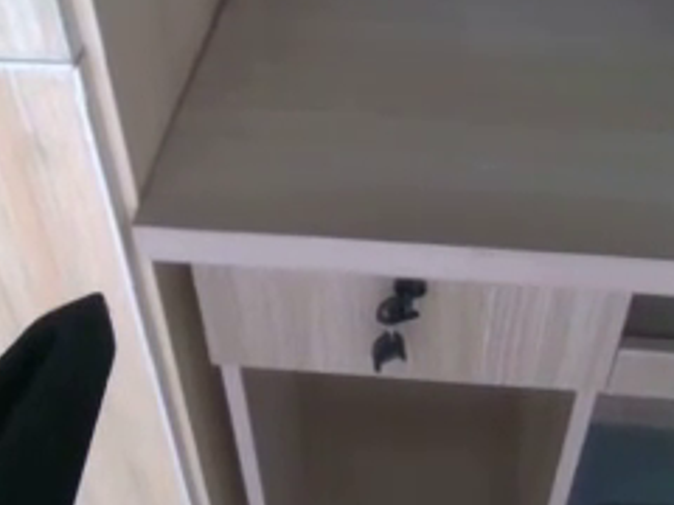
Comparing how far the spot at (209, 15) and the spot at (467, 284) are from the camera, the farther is the spot at (209, 15).
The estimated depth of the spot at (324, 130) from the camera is 64.6 centimeters.
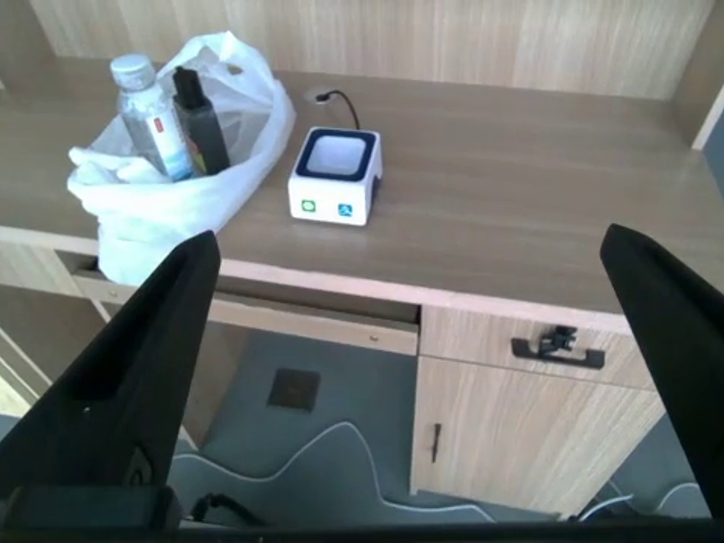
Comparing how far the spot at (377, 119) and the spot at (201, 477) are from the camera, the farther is the spot at (201, 477).
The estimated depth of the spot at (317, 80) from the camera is 86.6 centimeters.
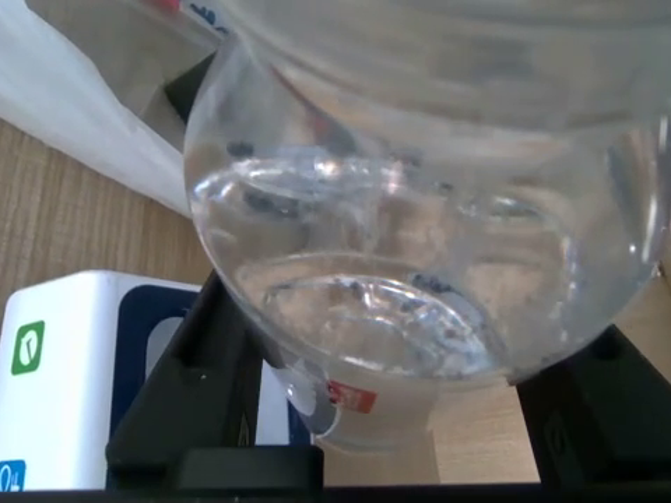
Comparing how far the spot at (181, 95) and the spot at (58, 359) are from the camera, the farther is the spot at (181, 95).
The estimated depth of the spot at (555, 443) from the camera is 8.4 centimeters.
